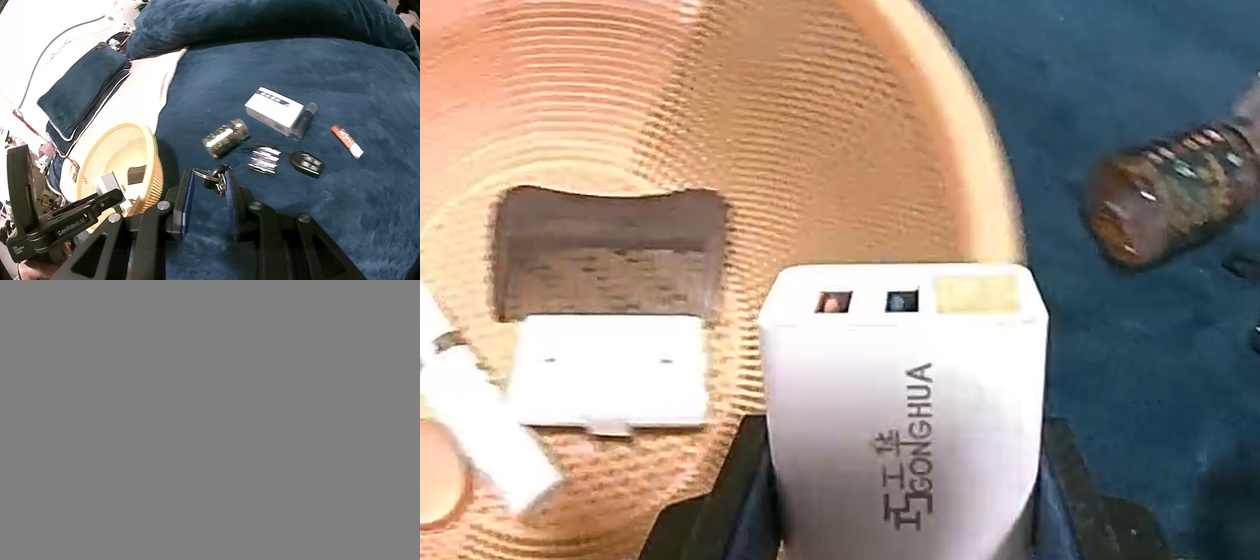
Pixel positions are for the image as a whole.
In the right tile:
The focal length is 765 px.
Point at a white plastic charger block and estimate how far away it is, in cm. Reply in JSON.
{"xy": [906, 439], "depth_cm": 10.2}
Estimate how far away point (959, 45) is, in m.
0.348
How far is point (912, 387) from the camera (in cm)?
10.0
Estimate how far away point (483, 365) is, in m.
0.241
